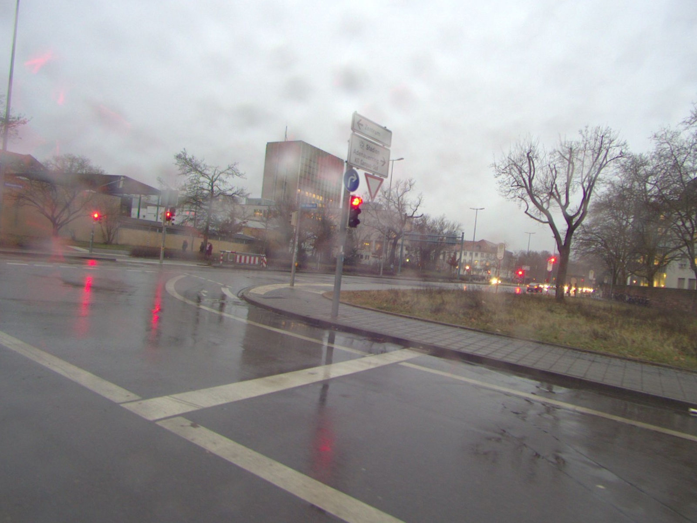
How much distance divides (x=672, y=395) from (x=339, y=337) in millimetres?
6087

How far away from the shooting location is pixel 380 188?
1218 cm

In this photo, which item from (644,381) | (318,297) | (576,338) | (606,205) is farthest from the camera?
(606,205)

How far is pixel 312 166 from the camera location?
1161 centimetres

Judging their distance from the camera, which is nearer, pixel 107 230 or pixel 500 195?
pixel 500 195

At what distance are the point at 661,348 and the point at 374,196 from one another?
8.32m

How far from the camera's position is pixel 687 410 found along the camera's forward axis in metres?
6.25

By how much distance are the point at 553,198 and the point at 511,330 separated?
53.1 feet

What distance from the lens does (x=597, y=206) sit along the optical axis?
166ft

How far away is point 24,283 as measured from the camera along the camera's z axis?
11979mm

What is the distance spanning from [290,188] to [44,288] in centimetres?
710

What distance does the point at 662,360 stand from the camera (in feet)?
29.7

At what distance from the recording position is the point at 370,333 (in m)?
9.83

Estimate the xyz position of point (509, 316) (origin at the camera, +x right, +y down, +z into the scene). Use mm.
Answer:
(5373, 1745, 13899)

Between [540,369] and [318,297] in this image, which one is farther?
[318,297]

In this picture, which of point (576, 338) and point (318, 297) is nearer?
point (576, 338)

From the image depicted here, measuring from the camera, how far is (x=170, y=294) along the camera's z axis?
1312 centimetres

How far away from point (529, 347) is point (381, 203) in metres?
5.32

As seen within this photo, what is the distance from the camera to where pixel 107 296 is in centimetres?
1115

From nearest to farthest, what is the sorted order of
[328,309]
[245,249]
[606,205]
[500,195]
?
1. [328,309]
2. [500,195]
3. [606,205]
4. [245,249]

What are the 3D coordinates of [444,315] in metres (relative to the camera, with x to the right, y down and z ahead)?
(3.03, 1.64, 13.38)

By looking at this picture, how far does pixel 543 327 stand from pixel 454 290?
9.46m

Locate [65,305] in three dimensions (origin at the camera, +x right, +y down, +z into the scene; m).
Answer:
(-5.71, 0.87, 9.14)
